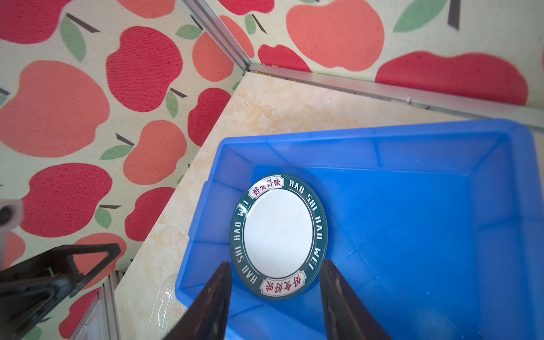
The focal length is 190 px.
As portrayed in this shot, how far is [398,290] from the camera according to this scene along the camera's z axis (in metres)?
0.222

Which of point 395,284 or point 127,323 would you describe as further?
point 127,323

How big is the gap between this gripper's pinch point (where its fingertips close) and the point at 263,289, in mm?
235

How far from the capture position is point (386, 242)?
0.243 meters

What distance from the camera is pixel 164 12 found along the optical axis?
443mm

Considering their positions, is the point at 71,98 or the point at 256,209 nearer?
the point at 256,209

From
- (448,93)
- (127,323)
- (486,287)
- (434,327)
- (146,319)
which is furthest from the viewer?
(127,323)

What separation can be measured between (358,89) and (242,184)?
28.1cm

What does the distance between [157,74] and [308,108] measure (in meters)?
0.388

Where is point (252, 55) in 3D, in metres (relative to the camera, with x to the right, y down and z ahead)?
(-0.066, -0.293, 0.558)

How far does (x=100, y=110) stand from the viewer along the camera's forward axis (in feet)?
1.405

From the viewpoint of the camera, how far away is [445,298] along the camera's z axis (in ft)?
0.658

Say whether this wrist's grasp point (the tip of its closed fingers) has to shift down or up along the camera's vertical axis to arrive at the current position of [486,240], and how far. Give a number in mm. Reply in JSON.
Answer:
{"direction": "down", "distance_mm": 19}

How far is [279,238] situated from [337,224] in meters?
0.096

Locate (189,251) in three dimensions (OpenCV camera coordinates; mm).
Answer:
(-134, 130, 297)

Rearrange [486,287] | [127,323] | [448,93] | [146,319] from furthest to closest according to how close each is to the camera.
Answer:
[127,323] → [146,319] → [448,93] → [486,287]

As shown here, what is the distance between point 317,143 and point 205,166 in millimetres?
361

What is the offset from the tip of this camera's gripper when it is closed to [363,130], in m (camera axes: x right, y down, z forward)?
(0.100, -0.084, 0.118)

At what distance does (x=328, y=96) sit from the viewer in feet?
1.235

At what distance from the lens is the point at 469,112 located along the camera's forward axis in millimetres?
259

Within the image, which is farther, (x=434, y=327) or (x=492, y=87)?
(x=492, y=87)

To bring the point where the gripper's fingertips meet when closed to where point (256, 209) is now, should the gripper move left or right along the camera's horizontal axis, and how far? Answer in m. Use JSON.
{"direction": "left", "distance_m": 0.032}

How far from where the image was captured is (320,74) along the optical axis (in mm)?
430

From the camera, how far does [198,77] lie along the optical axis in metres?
0.546

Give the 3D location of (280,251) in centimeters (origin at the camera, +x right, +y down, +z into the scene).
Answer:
(0.9, 13.4, 30.4)

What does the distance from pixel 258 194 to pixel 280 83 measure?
0.264 m

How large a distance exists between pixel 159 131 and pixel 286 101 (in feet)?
1.188
